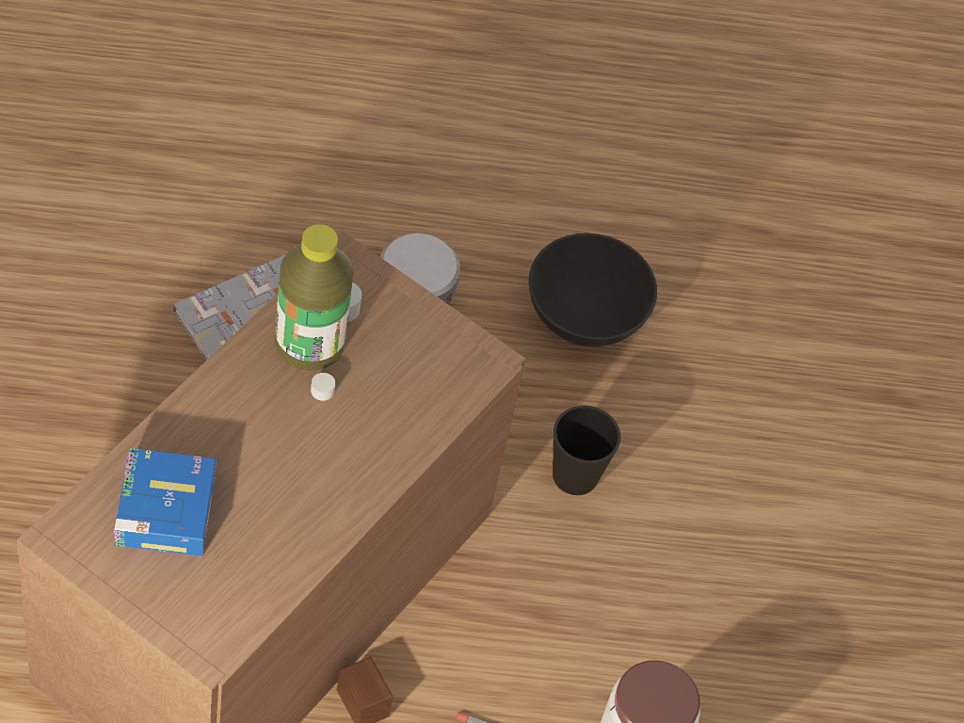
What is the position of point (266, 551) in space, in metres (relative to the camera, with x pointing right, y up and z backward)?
(-0.182, -0.161, -2.058)

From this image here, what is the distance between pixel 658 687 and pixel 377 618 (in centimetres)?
27.9

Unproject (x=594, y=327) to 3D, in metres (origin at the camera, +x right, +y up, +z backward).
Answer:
(0.118, 0.036, -2.552)

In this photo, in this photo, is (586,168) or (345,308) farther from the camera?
(586,168)

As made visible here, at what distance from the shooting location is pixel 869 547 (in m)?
2.446

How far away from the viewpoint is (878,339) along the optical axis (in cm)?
259.0

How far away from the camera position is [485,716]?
2.294 meters

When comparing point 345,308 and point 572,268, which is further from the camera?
point 572,268

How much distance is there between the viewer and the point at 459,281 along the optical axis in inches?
101.16

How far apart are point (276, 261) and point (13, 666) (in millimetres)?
525

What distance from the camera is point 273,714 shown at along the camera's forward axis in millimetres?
2171

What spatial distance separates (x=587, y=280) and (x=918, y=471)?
39.9 cm

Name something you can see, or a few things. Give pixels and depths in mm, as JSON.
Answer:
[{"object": "bottle", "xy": [313, 300], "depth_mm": 2074}, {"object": "block", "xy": [364, 692], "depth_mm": 2244}]

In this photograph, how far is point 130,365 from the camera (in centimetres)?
246.5

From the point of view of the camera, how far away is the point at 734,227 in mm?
2652

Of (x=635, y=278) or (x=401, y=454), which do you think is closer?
(x=401, y=454)

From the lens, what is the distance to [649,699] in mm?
2179

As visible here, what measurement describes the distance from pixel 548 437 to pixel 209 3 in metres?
0.666
